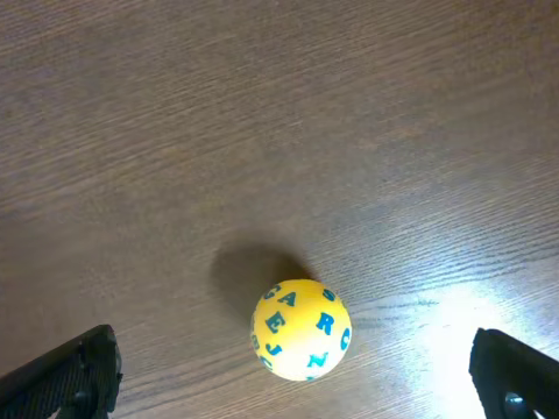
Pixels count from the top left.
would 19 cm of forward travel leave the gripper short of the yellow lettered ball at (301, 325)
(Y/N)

N.

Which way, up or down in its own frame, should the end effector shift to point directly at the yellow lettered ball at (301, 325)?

Down.

